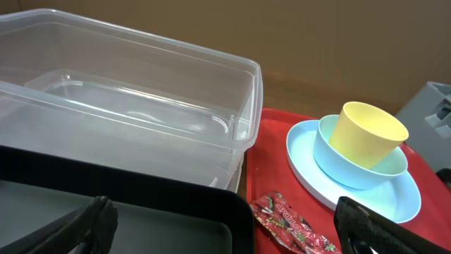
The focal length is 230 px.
How much further along its pointing direction must the tool tip go to reach the level of the bowl located at (361, 178)? Give it in millimetres. Return JSON. Answer: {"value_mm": 156}
does the red printed wrapper located at (287, 226) fall within 200 mm of gripper tips
Return JSON. Answer: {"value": true}
What's the lateral misalignment of the bowl located at (361, 178) relative to the jaws? Give it in millimetres. Return JSON. Count right as positive. Answer: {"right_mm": 169}
